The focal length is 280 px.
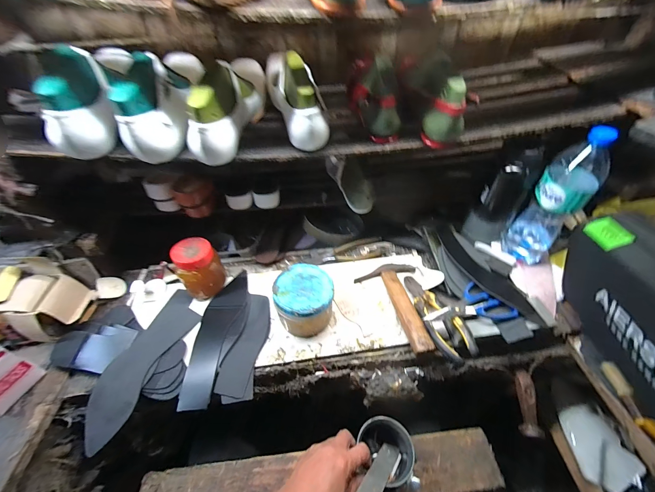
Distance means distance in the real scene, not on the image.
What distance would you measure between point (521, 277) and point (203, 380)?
641mm

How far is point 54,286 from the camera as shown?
19.88 inches

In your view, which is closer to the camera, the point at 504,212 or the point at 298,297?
the point at 298,297

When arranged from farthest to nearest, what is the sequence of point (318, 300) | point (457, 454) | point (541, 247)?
1. point (541, 247)
2. point (457, 454)
3. point (318, 300)

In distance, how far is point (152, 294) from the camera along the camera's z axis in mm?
578

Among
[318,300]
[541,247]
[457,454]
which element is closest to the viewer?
[318,300]

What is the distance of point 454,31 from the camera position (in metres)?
0.621

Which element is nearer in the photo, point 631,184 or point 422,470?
point 422,470

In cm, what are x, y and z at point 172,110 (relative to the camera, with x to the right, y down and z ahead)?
(-22.0, -19.2, 40.3)

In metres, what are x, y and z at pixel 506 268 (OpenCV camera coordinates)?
(0.376, 0.048, 0.594)

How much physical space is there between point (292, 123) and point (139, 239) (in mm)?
468

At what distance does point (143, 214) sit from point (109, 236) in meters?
0.082

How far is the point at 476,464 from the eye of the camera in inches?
19.95

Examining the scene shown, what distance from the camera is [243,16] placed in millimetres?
302

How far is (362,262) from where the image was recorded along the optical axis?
0.638 meters

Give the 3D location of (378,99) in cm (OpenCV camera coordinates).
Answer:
(7.5, -21.4, 41.6)

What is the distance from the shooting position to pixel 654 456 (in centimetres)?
40.6

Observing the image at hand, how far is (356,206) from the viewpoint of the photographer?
60.0 cm

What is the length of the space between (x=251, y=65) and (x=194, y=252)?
0.353m

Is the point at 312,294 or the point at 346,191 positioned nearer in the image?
the point at 312,294

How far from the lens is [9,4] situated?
0.453 meters

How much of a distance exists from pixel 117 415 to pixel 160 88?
0.488m

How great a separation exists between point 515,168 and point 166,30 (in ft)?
2.386
